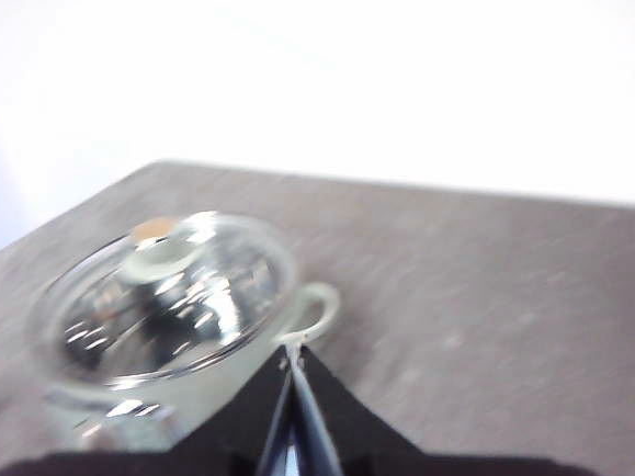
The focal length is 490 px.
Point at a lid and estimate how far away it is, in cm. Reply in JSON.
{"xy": [166, 301], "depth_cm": 54.6}
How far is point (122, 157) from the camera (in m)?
1.13
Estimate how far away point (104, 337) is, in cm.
50.3
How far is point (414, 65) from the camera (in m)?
0.73
